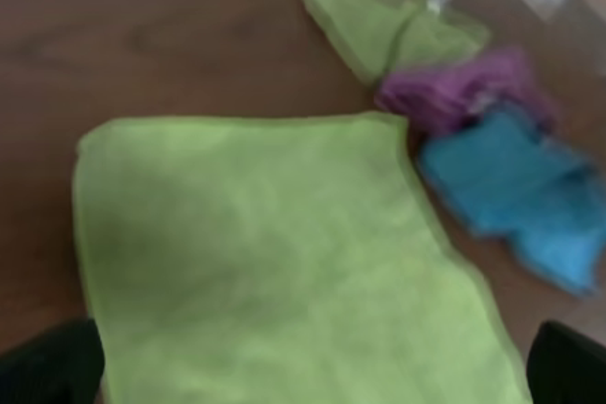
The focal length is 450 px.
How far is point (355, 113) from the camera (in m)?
0.467
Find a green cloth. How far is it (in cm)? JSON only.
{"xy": [294, 312], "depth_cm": 32.4}
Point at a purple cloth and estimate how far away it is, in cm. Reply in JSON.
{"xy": [440, 95], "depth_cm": 42.6}
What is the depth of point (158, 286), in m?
0.296
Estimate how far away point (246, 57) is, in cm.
44.8
